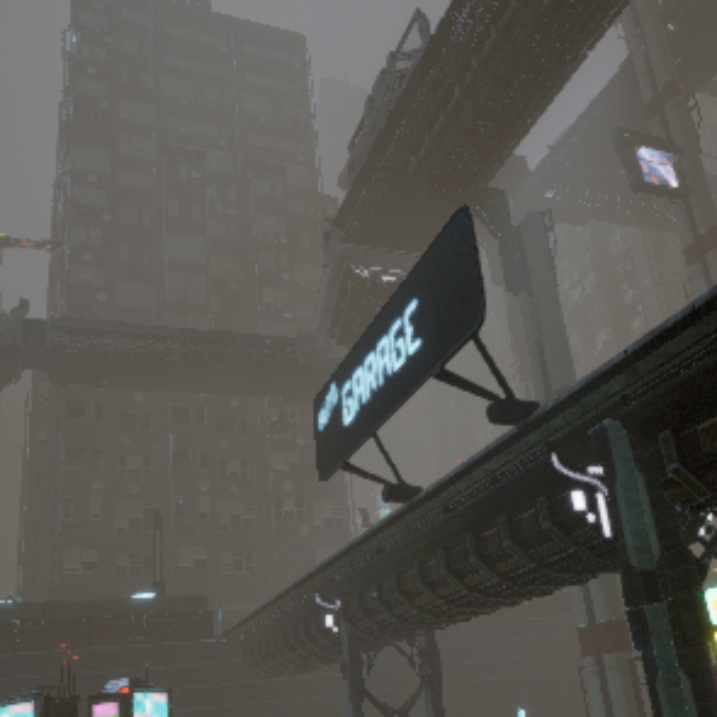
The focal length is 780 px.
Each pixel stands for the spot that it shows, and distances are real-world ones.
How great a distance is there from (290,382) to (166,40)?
33396 mm

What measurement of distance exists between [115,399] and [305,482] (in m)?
12.8

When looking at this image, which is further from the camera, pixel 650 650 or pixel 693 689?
pixel 650 650

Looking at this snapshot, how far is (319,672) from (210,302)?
27494mm

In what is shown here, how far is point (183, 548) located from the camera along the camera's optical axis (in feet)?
147

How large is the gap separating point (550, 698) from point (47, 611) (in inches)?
967

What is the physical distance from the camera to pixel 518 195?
56476 mm

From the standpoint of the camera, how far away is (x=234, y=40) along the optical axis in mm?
65686

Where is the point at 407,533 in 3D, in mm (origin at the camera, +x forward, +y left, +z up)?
(18917, -1236, -4407)

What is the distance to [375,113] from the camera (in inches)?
1351

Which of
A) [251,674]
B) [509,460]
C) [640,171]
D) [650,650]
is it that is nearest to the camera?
[650,650]

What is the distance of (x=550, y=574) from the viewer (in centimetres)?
1414

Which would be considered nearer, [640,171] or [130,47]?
[640,171]

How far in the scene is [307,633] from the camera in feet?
82.1

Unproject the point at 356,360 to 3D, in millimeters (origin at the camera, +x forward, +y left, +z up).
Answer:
(15657, 16, -120)

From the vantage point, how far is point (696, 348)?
10387mm

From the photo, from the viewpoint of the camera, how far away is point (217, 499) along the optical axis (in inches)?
1896

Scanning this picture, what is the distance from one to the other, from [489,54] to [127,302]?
32.3m

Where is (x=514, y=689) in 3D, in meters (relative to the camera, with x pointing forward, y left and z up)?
(37.20, -7.86, -16.70)

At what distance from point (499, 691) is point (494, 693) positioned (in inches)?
12.4

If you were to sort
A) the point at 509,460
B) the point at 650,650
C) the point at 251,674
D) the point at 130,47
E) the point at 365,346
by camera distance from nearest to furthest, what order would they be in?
the point at 650,650 < the point at 509,460 < the point at 365,346 < the point at 251,674 < the point at 130,47

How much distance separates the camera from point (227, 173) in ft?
194

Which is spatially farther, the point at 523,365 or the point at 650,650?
the point at 523,365
